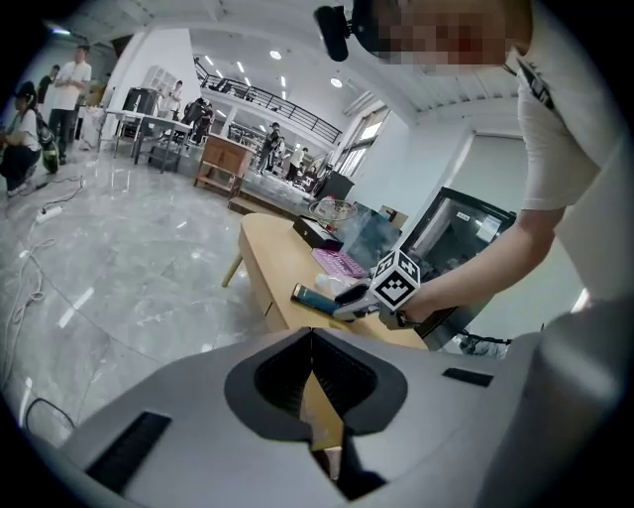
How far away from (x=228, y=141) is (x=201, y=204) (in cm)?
89.4

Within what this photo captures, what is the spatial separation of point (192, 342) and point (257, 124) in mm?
8451

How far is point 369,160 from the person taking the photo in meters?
3.026

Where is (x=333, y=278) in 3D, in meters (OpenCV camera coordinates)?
(0.054, 0.069, 0.435)

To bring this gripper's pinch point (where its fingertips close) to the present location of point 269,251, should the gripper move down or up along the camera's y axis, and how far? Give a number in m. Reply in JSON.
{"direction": "up", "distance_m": 0.064}

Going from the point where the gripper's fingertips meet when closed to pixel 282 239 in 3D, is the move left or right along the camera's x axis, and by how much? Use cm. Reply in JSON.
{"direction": "left", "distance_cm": 13.9}

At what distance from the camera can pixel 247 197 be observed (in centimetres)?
190.7

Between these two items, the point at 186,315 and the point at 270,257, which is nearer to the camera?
the point at 270,257

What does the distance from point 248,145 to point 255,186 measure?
4.922 ft

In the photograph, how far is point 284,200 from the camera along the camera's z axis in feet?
7.685

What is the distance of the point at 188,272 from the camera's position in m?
0.699

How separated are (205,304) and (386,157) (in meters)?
3.380

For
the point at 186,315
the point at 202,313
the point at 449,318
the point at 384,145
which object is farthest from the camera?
the point at 384,145

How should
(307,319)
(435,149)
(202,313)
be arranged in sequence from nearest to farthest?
(307,319) → (202,313) → (435,149)

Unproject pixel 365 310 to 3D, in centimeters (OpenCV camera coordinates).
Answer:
(10.1, 11.1, 28.4)

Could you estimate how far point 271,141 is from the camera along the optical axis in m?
3.518

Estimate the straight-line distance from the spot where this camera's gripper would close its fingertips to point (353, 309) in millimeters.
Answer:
208

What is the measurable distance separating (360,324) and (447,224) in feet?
1.959

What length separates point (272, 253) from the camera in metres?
0.473

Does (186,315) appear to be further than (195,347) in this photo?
Yes

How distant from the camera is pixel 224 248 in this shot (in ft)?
3.404

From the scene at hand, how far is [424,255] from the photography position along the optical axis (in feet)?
2.097

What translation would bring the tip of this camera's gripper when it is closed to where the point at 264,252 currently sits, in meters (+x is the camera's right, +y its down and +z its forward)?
(-0.163, -0.061, 0.341)

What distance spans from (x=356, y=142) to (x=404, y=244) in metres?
6.030

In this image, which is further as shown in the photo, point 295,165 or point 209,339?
point 295,165

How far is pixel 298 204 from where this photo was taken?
2649mm

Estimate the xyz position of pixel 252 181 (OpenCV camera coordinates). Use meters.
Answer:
(-1.063, -1.249, 2.276)
